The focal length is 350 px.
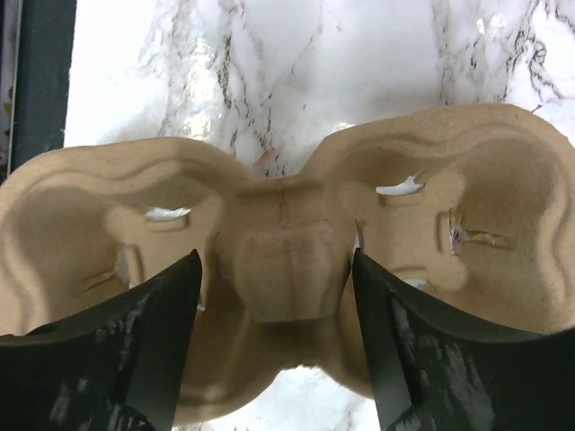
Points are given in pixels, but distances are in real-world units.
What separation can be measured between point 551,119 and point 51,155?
0.668ft

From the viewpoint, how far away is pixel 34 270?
12.0cm

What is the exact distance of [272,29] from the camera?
152 millimetres

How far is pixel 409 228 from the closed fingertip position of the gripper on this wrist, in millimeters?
64

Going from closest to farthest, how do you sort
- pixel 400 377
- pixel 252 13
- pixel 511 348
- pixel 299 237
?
pixel 511 348, pixel 400 377, pixel 299 237, pixel 252 13

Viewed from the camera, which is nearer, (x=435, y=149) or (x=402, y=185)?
(x=435, y=149)

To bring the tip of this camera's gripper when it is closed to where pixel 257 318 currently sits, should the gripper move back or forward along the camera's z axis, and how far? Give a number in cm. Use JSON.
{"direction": "back", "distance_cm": 2.8}

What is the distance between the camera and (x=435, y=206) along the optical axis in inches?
6.28

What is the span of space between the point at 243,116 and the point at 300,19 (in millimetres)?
48

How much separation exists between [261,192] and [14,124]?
5.09 inches

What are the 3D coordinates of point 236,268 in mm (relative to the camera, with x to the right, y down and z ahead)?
(-18, 17, 118)

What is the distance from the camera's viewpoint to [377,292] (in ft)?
0.359

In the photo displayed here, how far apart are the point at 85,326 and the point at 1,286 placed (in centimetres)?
6.4

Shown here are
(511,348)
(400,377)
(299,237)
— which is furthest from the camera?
(299,237)

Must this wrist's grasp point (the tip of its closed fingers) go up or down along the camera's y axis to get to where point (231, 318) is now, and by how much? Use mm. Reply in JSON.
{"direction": "down", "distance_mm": 21}

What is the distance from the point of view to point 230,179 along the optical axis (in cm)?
11.8

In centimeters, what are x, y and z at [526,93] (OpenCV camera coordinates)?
(10.6, -5.5, 15.6)

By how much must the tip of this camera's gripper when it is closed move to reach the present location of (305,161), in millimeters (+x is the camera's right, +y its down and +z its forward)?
(13, -45, 11)

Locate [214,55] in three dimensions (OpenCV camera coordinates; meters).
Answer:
(-0.033, -0.071, 0.153)

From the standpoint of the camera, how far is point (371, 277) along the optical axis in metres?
0.118

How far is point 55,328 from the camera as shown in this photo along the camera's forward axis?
0.077 meters

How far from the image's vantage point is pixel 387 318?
98mm

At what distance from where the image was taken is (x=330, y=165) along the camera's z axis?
117 millimetres

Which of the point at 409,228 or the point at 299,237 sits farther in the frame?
the point at 409,228

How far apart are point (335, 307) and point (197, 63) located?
0.387ft

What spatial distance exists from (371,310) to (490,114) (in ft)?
0.255
